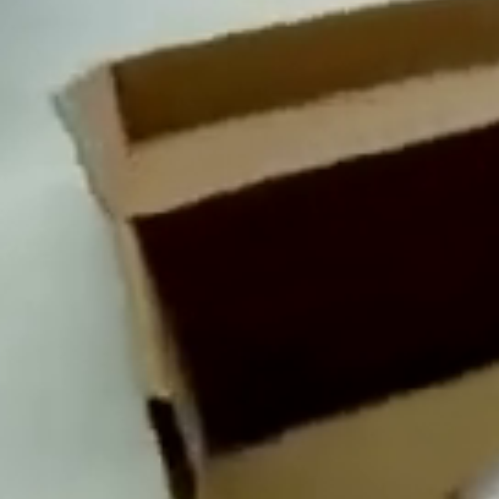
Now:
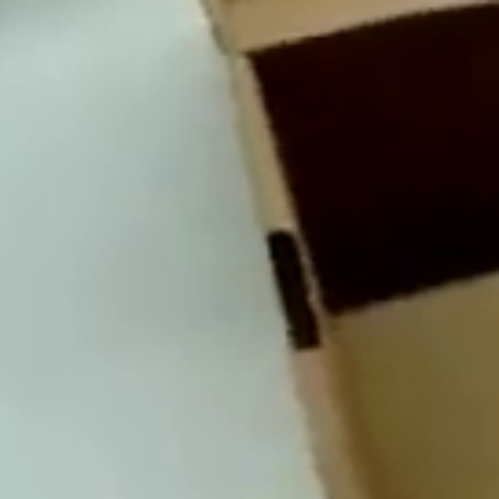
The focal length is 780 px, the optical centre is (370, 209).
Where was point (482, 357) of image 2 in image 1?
[381, 489]
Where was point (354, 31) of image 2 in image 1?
[232, 196]
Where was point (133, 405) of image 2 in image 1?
out of view
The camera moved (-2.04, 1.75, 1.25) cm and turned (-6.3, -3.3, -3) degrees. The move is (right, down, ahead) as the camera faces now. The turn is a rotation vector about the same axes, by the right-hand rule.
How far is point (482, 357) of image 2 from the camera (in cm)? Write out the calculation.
Match in image 1: (381, 489)
Lens distortion: too large to triangulate
Depth ≈ 22.8 cm
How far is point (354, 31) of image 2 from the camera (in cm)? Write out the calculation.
Match in image 1: (232, 196)
Lens distortion: small
Corrected for the turn = (232, 196) rotated by (6.3, 3.3, 3) degrees = (280, 104)
Disparity in x = 280 − 354 = -74 px
Pixels from centre = 280 − 370 = -90 px
Depth = (focal length × move right − pixels from centre × move ahead) ÷ disparity = (780 × (-2.04) − (-90) × 1.25) ÷ (-74) = (-1591.2 − (-112.5)) ÷ (-74) = -1478.7 ÷ (-74) = 20.0 cm
